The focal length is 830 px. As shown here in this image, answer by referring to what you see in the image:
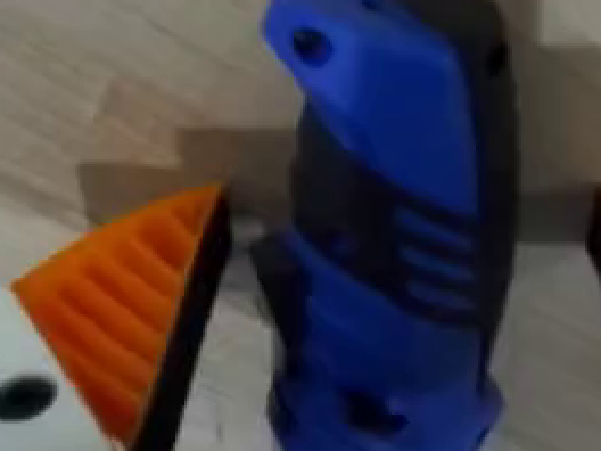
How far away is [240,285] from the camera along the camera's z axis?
0.22m

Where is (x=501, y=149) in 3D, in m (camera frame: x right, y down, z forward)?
(0.047, -0.018, 0.189)

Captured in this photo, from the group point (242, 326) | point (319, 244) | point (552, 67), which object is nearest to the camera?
point (552, 67)

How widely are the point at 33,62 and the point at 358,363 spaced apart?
0.335 ft

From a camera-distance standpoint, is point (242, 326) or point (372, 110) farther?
point (242, 326)

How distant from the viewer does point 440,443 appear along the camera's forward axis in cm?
21.6

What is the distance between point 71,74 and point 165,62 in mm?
21

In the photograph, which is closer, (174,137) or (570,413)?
(174,137)

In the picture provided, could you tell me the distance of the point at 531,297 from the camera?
0.21 meters

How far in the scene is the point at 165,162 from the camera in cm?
20.0

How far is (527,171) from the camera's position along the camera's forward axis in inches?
7.56

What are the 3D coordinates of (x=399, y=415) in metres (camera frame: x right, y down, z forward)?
(0.025, 0.048, 0.211)

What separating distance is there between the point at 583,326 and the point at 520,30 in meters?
0.09

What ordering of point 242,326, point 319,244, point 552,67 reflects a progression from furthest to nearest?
point 242,326 > point 319,244 > point 552,67

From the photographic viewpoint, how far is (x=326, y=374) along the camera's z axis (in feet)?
0.69

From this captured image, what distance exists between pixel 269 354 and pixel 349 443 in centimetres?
3.4

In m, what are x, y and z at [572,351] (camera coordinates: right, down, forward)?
(0.075, 0.035, 0.224)

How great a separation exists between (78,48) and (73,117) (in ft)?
0.06

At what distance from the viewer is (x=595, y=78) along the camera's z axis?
17.6cm

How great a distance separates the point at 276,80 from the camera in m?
0.18

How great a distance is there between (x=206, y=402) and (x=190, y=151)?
84 millimetres

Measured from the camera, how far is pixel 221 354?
0.23m
